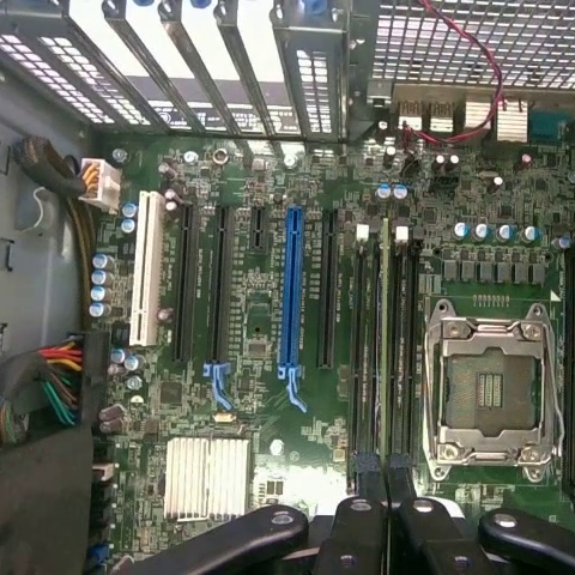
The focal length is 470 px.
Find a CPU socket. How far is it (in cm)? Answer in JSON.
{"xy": [491, 401], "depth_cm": 27.4}
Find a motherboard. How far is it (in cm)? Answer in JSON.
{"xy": [315, 306], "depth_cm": 27.7}
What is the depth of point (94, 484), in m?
0.26
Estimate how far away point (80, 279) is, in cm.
27.2
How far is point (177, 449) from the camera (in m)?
0.26
